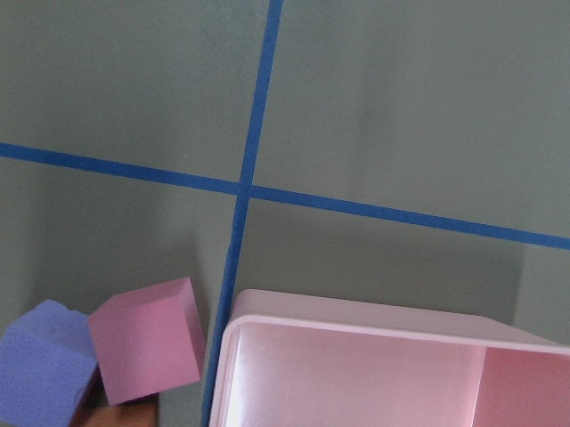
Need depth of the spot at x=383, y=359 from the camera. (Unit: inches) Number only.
13.7
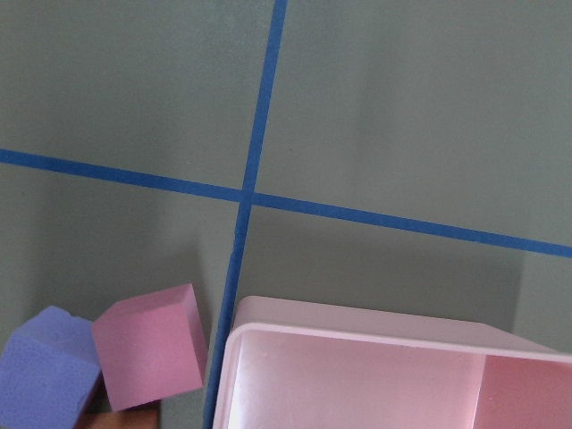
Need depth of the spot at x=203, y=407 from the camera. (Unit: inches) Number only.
13.2
